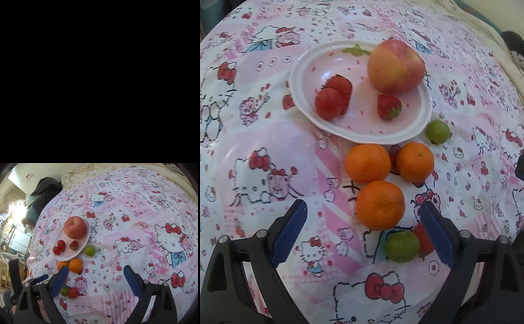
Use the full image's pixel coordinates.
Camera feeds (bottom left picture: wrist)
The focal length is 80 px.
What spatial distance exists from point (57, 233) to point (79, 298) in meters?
0.296

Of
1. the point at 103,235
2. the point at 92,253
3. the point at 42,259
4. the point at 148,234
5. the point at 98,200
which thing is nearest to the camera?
the point at 148,234

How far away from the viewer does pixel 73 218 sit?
0.253 meters

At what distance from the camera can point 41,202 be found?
0.595 metres

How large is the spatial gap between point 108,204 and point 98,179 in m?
0.375

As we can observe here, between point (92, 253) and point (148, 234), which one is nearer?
point (148, 234)

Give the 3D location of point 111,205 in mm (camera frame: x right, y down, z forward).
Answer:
(60, -155, 264)

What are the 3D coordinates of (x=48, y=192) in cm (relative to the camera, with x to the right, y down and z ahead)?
(-68.3, -75.8, 74.0)

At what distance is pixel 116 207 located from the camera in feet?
0.819

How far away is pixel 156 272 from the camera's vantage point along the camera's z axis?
12.3cm

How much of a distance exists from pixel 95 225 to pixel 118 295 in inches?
9.21

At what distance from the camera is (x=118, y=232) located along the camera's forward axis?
218mm

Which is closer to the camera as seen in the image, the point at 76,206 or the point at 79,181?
the point at 76,206

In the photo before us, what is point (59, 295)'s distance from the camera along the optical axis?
0.657 ft

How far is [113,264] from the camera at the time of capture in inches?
7.20

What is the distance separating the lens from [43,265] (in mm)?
286
